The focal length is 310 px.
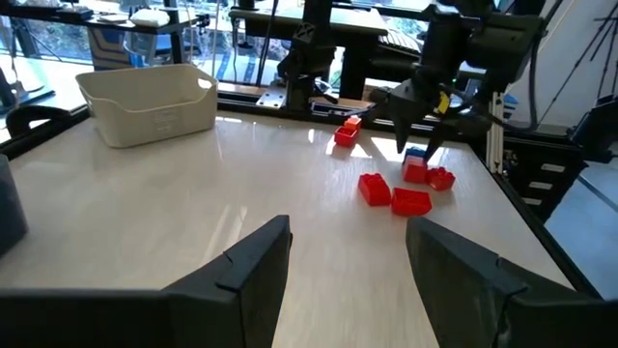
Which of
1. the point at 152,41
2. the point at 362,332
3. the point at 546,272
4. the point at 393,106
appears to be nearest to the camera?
the point at 362,332

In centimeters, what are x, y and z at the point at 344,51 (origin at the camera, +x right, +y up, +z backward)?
(9.4, 36.5, -90.4)

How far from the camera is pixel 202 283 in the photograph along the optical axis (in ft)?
0.206

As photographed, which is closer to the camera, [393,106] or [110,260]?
[110,260]

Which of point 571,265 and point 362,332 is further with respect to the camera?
point 571,265

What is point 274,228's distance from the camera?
3.67 inches

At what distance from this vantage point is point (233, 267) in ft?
0.227

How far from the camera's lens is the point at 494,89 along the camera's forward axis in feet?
1.865

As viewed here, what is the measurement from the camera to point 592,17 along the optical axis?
2.645 metres

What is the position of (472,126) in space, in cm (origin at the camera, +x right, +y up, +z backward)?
(21.6, 6.9, -41.7)

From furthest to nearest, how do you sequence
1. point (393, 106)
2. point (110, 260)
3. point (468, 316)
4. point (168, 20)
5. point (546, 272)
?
point (168, 20) → point (393, 106) → point (546, 272) → point (110, 260) → point (468, 316)

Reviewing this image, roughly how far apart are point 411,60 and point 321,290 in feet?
2.674

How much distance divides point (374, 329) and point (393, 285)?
0.056 metres

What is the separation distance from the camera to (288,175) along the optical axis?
464 millimetres

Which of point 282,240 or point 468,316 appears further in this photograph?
point 282,240

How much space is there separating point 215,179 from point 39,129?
0.300 metres

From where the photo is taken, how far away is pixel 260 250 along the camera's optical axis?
0.078 meters

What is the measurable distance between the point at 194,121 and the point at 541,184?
2.290 feet

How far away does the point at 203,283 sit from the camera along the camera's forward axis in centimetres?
6.3

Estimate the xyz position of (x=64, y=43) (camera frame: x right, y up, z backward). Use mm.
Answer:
(-2658, 1442, -3317)

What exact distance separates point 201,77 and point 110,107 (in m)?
0.193

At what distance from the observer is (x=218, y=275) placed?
0.216ft

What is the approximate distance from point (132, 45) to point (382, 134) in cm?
293.0
